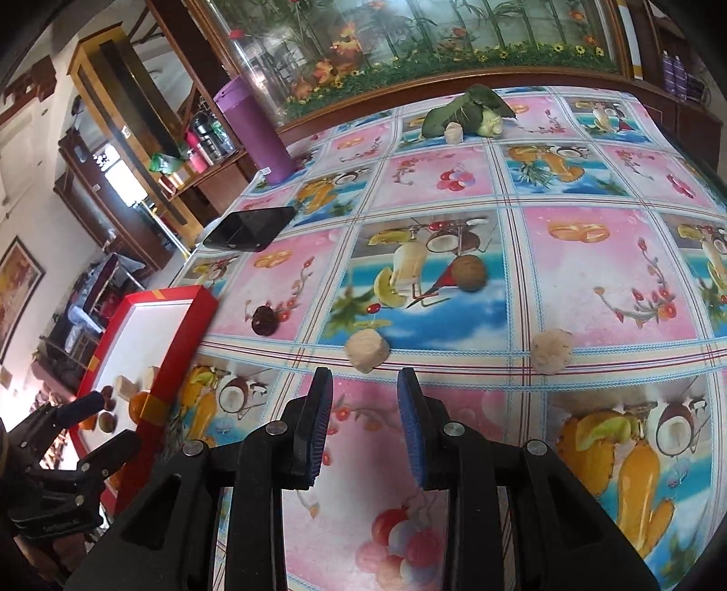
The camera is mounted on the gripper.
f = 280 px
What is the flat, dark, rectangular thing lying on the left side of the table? It looks like a smartphone lying on the tablecloth.
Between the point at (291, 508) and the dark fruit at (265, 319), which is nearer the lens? point at (291, 508)
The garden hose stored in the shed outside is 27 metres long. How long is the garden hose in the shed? 27 metres
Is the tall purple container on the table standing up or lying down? Standing upright
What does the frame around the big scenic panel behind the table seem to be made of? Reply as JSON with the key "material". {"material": "wood"}
